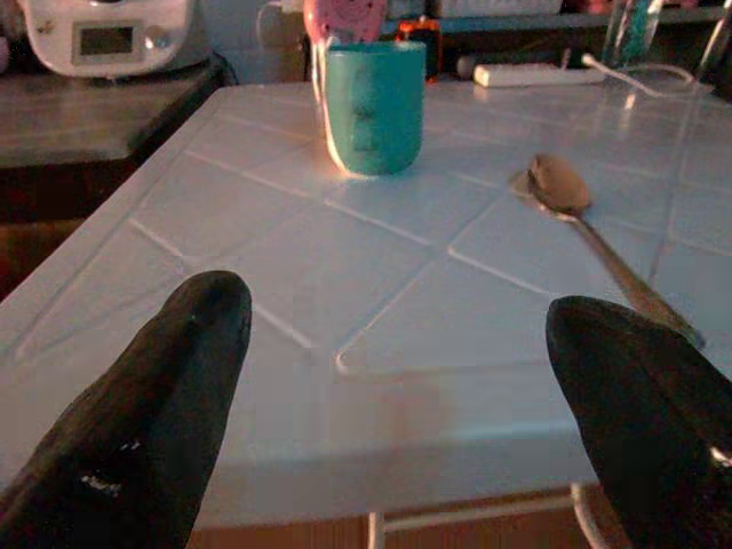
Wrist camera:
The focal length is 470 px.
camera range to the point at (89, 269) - 27 cm
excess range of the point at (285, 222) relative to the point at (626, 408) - 24 cm
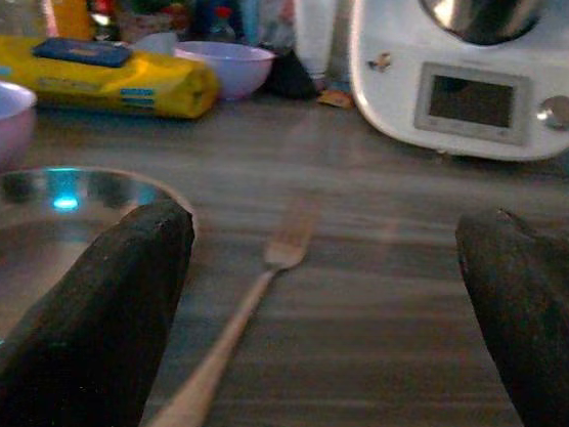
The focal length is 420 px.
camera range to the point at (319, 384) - 18 cm
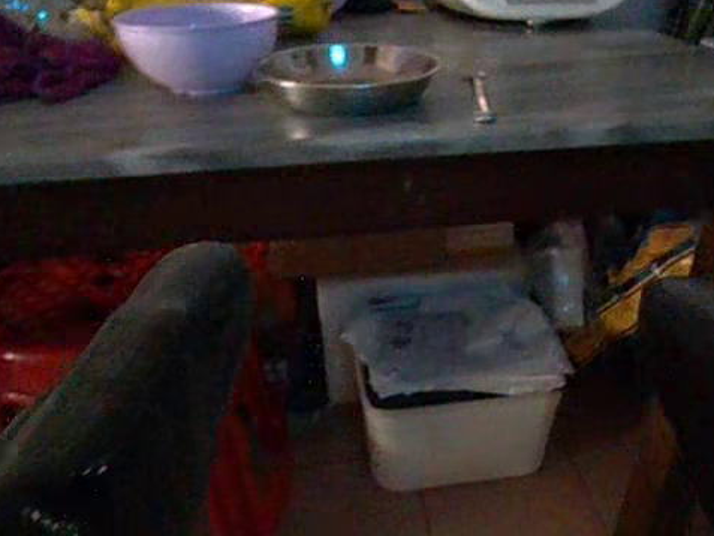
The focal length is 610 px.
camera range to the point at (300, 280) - 108 cm
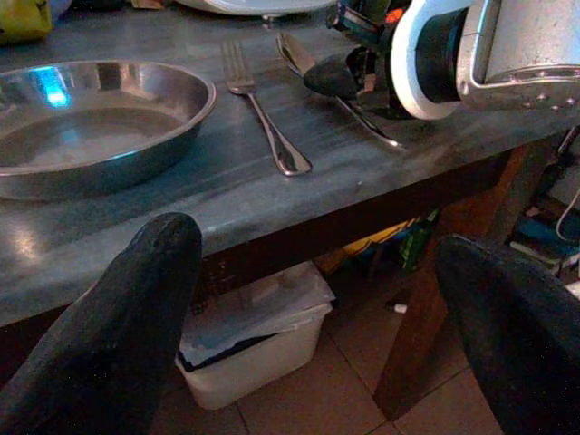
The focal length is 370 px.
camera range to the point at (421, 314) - 57 cm
